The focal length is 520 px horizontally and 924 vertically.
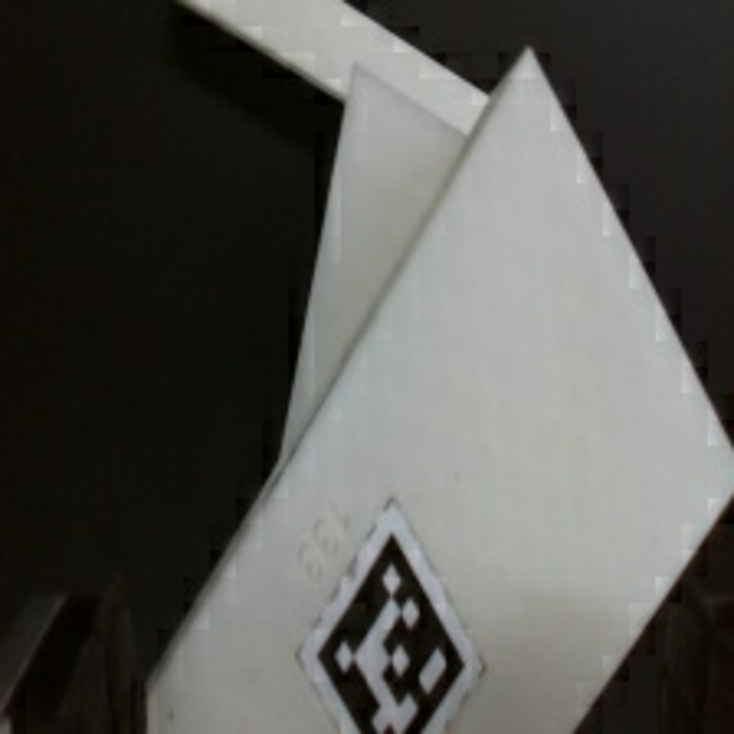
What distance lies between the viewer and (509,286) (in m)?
0.093

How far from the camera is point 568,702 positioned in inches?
3.97

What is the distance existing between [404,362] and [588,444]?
0.115 feet

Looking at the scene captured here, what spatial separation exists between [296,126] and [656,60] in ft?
0.573

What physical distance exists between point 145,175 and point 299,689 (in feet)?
0.642

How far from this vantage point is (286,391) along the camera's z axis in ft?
0.863

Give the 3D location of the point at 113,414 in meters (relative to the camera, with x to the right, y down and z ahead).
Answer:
(-0.130, 0.015, 0.261)

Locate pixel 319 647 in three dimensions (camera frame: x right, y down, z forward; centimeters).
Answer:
(-1.0, 3.1, 9.9)

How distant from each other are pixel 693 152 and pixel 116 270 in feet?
0.935

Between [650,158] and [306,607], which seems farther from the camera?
[650,158]

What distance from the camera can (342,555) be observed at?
9.8 cm

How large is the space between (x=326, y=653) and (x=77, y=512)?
0.219 metres

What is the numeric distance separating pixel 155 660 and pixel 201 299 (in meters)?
0.113

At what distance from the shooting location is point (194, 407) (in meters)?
0.262

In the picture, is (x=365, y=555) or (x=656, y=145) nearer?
(x=365, y=555)

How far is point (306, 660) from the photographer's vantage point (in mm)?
100

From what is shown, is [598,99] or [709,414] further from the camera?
[598,99]

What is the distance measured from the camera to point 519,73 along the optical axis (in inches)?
3.52

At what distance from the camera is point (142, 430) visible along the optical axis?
0.861ft

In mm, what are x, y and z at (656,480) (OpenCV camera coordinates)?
(53, 12, 96)

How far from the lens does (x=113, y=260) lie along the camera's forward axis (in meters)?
0.252
